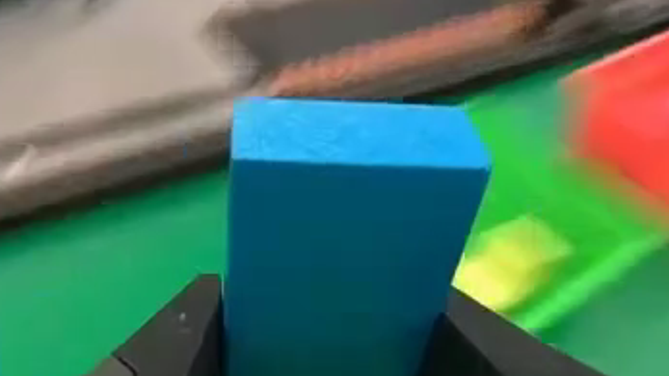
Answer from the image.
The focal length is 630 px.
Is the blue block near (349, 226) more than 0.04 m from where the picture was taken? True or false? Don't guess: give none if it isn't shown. True
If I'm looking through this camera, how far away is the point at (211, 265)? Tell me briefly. 0.32 m, roughly.
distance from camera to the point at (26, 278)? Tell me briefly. Around 0.29 m.
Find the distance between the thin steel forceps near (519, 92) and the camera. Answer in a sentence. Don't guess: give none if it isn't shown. none
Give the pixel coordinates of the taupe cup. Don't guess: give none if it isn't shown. none
